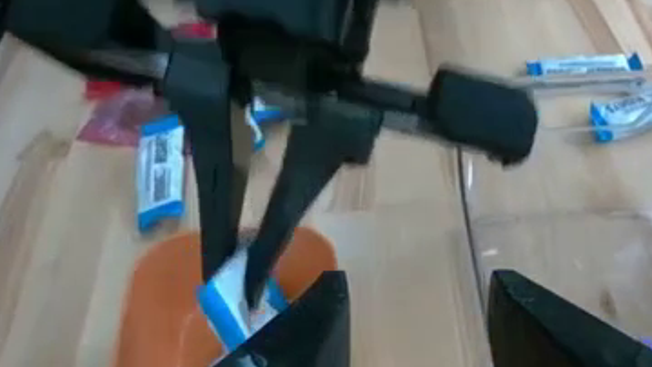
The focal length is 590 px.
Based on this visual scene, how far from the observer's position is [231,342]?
214 millimetres

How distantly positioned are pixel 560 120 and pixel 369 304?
8.23 inches

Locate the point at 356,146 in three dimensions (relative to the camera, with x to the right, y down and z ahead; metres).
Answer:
(0.011, -0.013, 0.206)

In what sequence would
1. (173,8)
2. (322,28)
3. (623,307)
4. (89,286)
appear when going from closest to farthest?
(322,28) < (623,307) < (89,286) < (173,8)

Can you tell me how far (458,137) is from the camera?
7.79 inches

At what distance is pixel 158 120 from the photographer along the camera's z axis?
44.6 centimetres

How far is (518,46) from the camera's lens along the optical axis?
493 millimetres

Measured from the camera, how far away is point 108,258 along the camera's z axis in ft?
1.26

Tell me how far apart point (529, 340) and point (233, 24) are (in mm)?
147

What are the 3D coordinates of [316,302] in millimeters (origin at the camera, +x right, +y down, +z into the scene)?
(-1, 18, 89)

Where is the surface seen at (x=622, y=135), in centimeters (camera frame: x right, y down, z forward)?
(21.6, -3.5, 41.3)

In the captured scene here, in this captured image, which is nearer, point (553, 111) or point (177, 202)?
point (177, 202)

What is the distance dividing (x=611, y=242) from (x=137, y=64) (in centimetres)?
29.2

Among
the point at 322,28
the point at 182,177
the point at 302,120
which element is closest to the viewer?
the point at 322,28

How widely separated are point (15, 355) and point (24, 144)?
176mm

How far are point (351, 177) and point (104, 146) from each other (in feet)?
0.61

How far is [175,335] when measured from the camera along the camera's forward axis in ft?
1.08

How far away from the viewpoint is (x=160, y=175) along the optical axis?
1.336ft

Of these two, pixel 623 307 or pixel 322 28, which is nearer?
pixel 322 28

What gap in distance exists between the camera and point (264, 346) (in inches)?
2.91

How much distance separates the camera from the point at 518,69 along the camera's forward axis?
0.47 m

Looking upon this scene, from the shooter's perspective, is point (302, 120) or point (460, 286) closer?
point (302, 120)

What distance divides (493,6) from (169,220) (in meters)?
0.34
